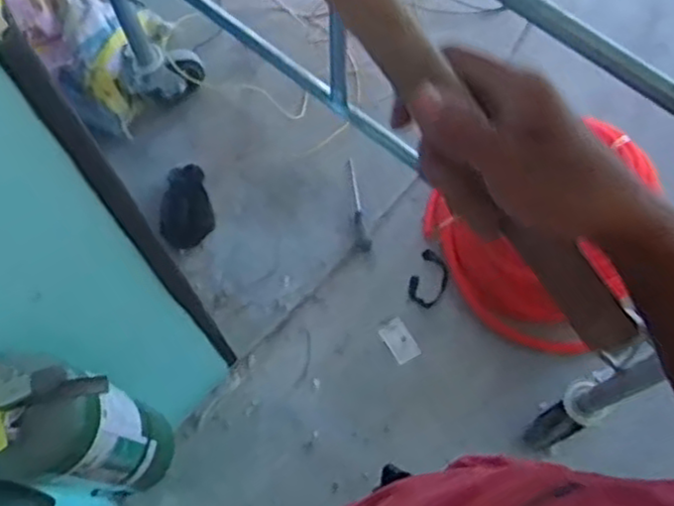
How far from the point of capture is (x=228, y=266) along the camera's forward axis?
5.231ft

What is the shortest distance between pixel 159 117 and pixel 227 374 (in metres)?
0.652

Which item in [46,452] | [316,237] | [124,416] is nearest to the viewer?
[46,452]

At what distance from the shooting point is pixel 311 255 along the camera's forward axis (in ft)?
5.199

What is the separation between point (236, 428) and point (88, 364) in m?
0.325

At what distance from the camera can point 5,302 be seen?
1195mm

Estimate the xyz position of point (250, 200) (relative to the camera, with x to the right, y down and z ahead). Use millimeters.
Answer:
(-199, -119, 1647)

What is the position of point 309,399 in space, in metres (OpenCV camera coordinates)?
(-0.055, 0.297, 1.463)

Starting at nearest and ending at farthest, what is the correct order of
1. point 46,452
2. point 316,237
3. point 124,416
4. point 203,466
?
point 46,452 < point 124,416 < point 203,466 < point 316,237

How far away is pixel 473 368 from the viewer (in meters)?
1.503

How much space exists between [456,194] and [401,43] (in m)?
0.086

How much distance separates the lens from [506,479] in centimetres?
36.2

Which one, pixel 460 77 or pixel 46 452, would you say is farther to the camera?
pixel 46 452

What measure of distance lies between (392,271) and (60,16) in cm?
96.6

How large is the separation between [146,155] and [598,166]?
153.7 centimetres

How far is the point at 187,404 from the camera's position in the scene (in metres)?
1.438

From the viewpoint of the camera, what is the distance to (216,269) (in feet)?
5.204

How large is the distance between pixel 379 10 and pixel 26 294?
1.051 meters

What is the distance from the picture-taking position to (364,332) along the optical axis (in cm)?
154.2

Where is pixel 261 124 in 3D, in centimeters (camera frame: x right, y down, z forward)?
(-18.4, -31.1, 174.4)

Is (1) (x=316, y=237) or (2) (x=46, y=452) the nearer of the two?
(2) (x=46, y=452)

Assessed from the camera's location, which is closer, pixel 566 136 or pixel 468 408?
pixel 566 136

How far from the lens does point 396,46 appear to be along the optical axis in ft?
1.103
